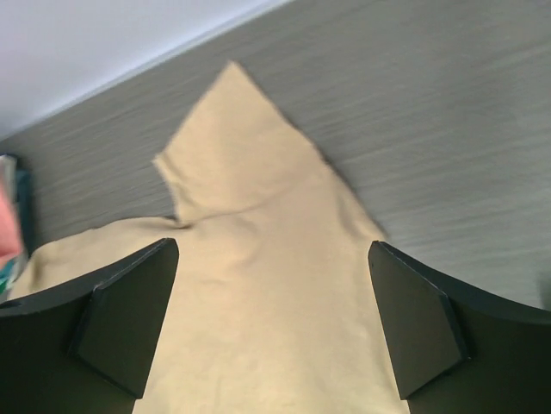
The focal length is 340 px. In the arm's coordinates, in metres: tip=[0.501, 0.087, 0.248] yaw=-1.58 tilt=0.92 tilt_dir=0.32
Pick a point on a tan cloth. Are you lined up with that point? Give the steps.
Tan cloth: at (272, 329)
Going straight down, the gripper lands at: (358, 218)
Gap right in the picture ≈ -0.102 m
Gap up in the picture ≈ -0.140 m
Picture right, in the arm's axes = (cos(yaw), sin(yaw)) = (cos(-1.58), sin(-1.58)) = (-0.009, -1.000)
Picture up, in the arm's axes = (-sin(yaw), cos(yaw)) = (1.000, -0.009)
Move = gap right × picture right + gap up × picture up = -0.102 × (-0.009, -1.000) + (-0.140) × (1.000, -0.009) = (-0.139, 0.103) m
Goal = tip + move = (0.501, 0.087) + (-0.139, 0.103) = (0.362, 0.190) m
Length of the move = √((-0.139)² + 0.103²) = 0.173 m
Lined up (within 0.02 m)? 0.173 ≥ 0.02, so no
